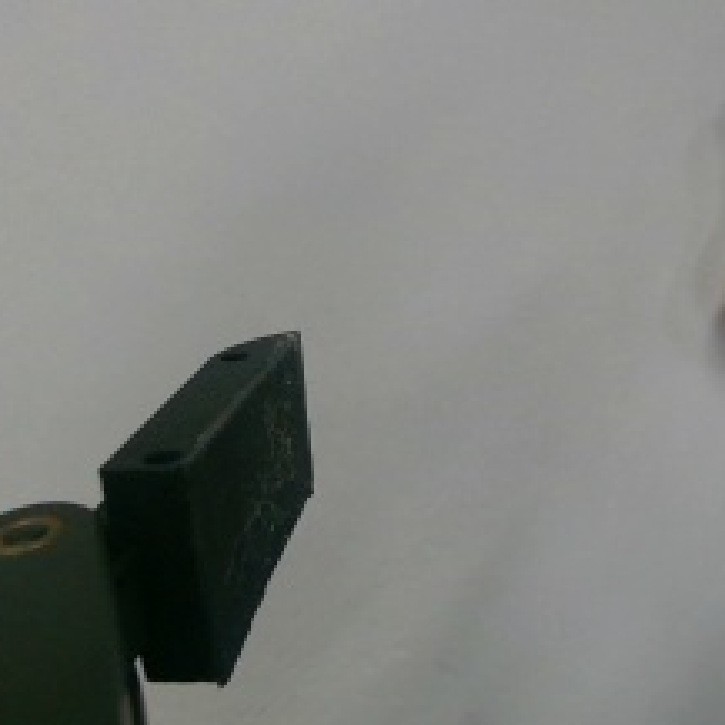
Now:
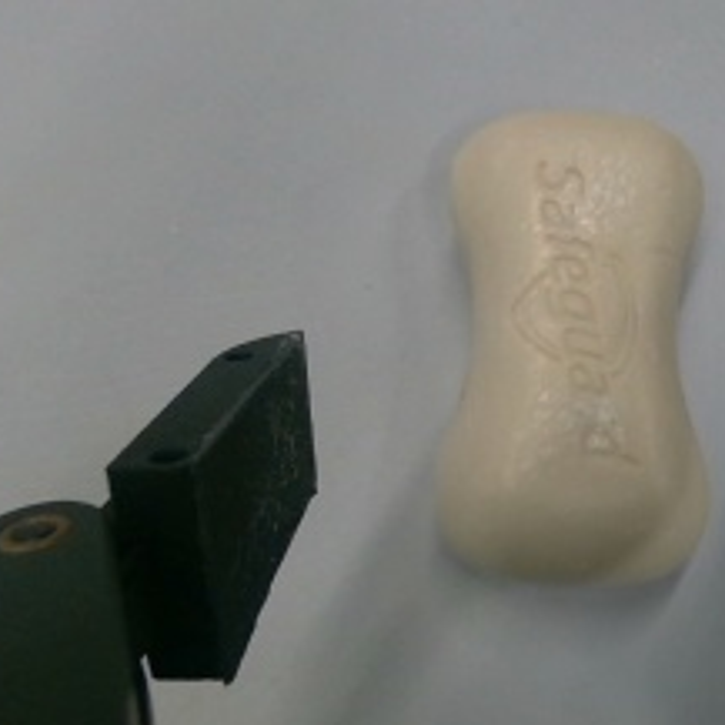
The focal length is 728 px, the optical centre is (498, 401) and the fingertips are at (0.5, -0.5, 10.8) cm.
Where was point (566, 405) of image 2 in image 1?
out of view
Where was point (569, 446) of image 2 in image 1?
out of view
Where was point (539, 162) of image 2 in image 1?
out of view
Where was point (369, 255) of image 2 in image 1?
[674, 158]
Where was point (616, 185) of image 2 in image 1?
out of view
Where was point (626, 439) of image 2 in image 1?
out of view
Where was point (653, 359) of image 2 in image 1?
out of view
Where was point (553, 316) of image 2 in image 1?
out of view
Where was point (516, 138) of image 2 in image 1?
out of view
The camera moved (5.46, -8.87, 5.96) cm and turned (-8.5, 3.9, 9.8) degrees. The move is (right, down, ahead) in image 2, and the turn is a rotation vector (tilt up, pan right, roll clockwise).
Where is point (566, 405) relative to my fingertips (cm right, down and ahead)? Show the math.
Match in image 1: out of view, so can't triangulate
Depth: about 12.9 cm
Right of the camera = (x - centre x) * depth / focal length = (566 - 498) * 12.9 / 728 = 1.2 cm
Down from the camera = (y - centre y) * depth / focal length = (405 - 401) * 12.9 / 728 = 0.1 cm
From the fingertips = (right, down, depth) - fingertips = (1.2, 0.1, 12.9) - (0.5, -0.5, 10.8) = (0.7, 0.6, 2.1) cm
Between the fingers? no
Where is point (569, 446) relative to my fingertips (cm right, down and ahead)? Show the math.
Match in image 1: out of view, so can't triangulate
Depth: about 12.7 cm
Right of the camera = (x - centre x) * depth / focal length = (569 - 498) * 12.7 / 728 = 1.2 cm
Down from the camera = (y - centre y) * depth / focal length = (446 - 401) * 12.7 / 728 = 0.8 cm
From the fingertips = (right, down, depth) - fingertips = (1.2, 0.8, 12.7) - (0.5, -0.5, 10.8) = (0.7, 1.3, 1.9) cm
Between the fingers? maybe
